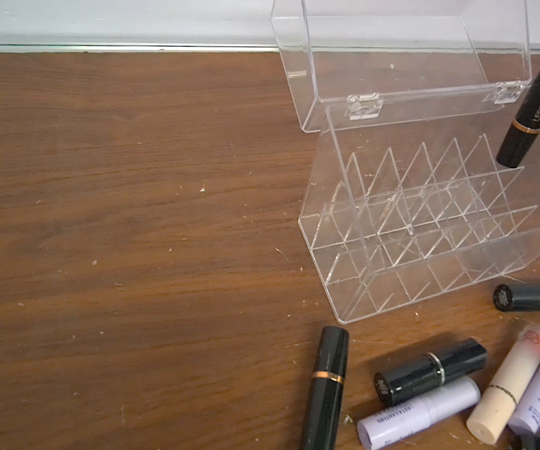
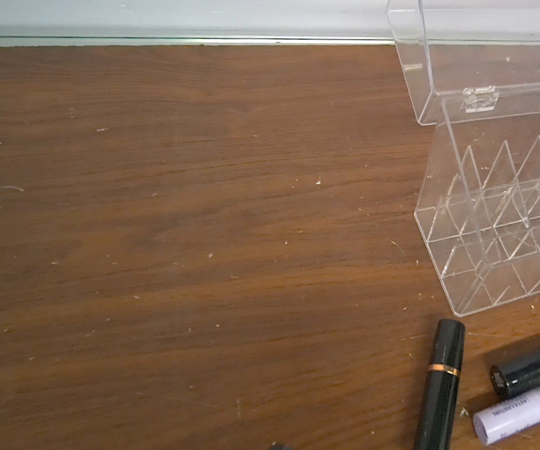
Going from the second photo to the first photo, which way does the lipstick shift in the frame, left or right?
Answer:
left
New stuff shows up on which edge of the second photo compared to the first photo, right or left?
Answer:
left
